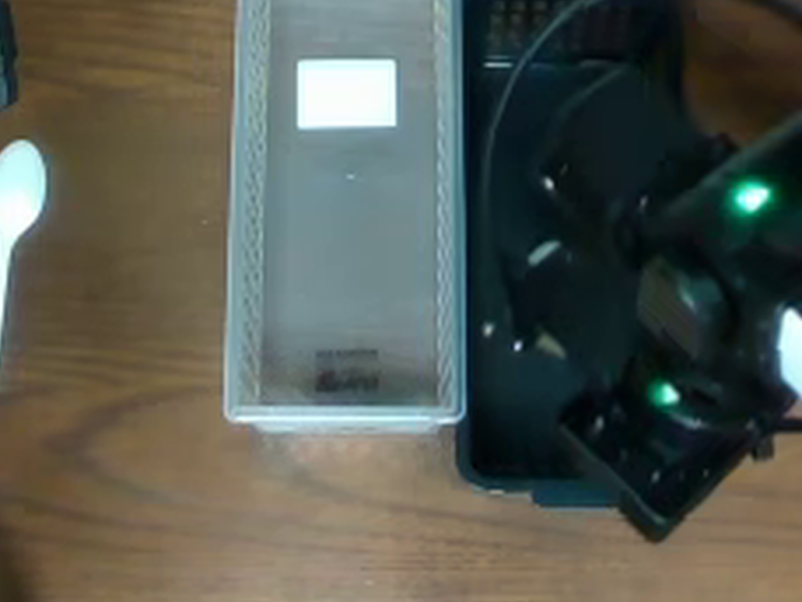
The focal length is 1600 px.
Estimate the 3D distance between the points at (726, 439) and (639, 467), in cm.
3.8
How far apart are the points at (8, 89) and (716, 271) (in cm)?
31.5
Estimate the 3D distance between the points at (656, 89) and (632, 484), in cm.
16.5
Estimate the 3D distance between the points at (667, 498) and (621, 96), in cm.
17.0
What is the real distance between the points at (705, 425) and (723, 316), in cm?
12.3
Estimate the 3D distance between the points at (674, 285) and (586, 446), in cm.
14.6
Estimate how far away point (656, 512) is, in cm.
65.1
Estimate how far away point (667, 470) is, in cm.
66.3
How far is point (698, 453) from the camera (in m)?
0.657
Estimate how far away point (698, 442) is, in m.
0.650
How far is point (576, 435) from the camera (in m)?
0.665
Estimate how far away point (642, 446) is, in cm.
66.7
